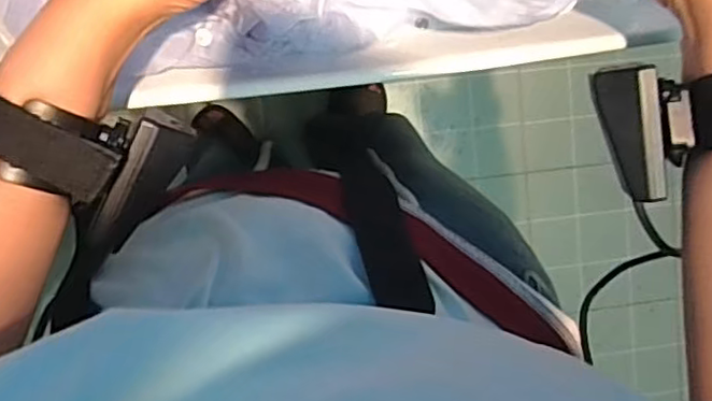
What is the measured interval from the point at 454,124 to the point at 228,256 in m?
1.001

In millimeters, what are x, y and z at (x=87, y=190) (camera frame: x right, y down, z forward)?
(-113, -5, 283)

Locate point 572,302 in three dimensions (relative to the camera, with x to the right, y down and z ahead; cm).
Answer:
(46.0, 21.1, 143.5)

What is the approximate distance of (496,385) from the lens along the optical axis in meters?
0.229

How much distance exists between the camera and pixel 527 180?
1339 millimetres

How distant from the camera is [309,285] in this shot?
12.76 inches

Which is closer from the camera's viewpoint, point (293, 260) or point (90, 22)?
point (90, 22)

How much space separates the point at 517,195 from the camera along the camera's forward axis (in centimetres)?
135.4

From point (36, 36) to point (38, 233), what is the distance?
0.280ft

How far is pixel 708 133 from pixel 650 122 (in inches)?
1.05

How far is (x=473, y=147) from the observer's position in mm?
1316

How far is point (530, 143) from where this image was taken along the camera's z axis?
1315mm

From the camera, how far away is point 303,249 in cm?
34.1

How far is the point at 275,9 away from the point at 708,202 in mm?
224

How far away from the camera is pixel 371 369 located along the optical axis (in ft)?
0.758

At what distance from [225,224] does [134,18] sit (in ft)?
0.393

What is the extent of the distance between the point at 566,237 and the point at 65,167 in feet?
3.894

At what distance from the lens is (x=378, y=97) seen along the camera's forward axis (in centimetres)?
123.5

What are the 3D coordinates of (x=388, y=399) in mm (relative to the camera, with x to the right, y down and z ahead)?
(11, 62, 220)
